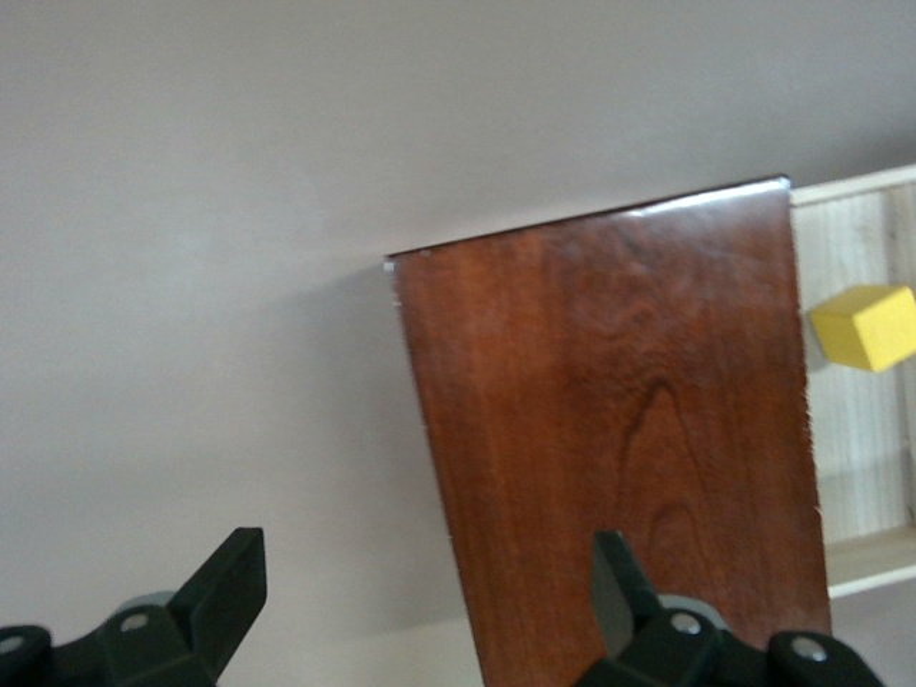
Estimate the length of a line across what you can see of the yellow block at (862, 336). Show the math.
Real span ≈ 7.0 cm
Endpoints: (862, 285), (862, 369)
Apparent span = 369 - 285 = 84 px
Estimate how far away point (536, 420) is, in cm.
36.8
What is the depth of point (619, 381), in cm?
36.6
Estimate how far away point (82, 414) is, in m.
0.574
